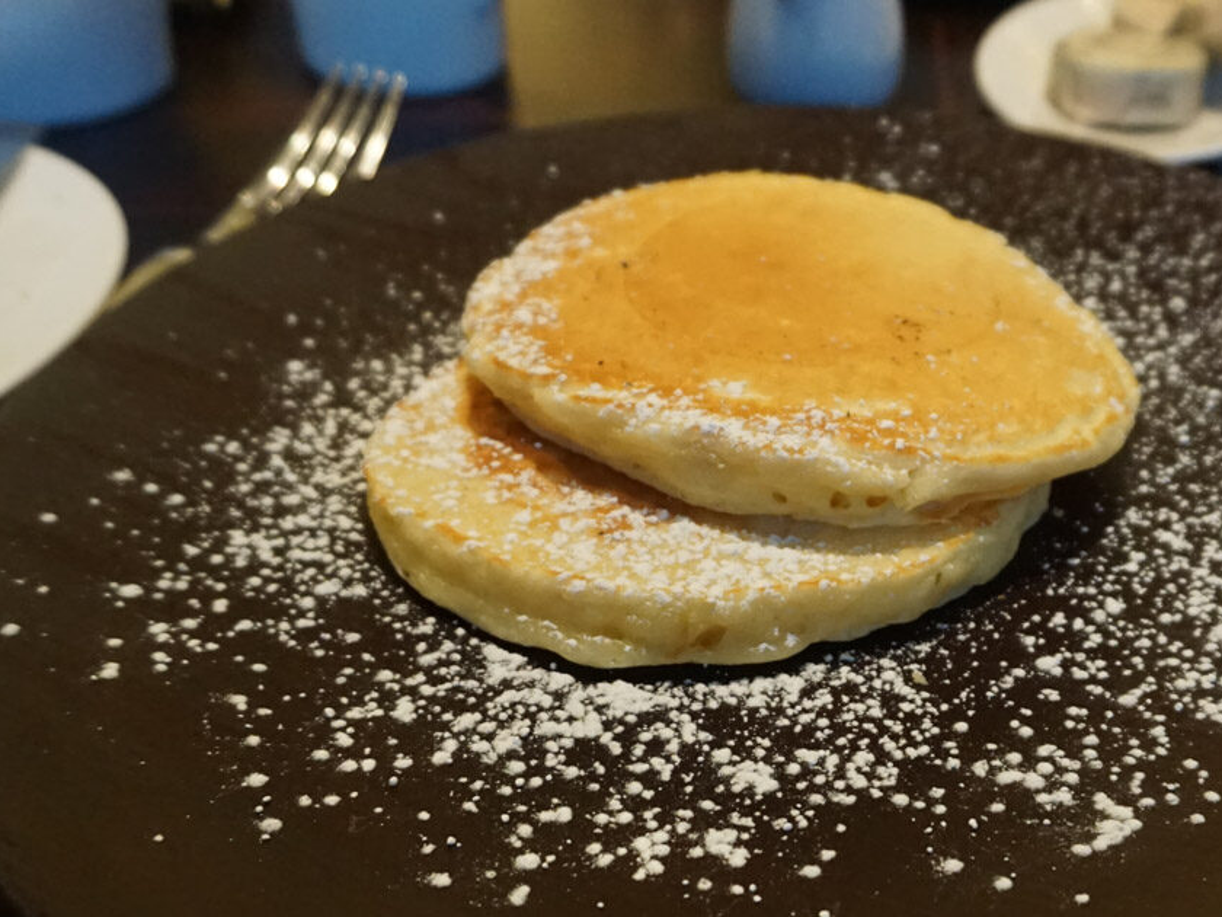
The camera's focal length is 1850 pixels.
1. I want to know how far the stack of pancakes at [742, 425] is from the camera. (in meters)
~0.283 meters
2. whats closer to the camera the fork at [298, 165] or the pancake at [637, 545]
the pancake
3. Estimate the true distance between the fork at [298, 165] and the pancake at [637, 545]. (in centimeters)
~18.6 centimeters
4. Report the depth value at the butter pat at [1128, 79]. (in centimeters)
~44.2 centimeters
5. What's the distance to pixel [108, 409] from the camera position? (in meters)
~0.316 meters
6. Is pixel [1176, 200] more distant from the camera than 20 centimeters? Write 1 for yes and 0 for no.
1
